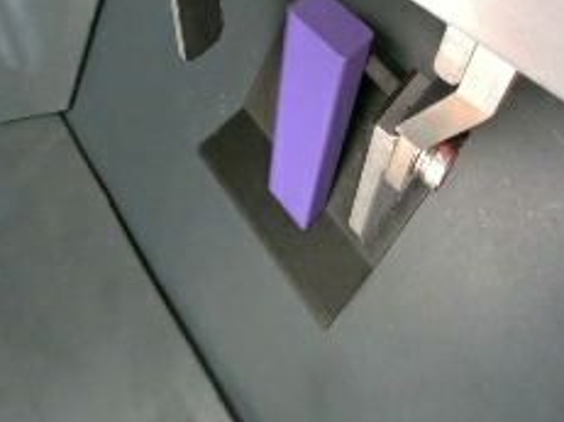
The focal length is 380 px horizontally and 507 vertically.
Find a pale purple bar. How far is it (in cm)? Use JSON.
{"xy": [325, 45], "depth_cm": 15.3}
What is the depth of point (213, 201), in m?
0.30
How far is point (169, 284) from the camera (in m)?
0.34
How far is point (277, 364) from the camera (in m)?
0.28
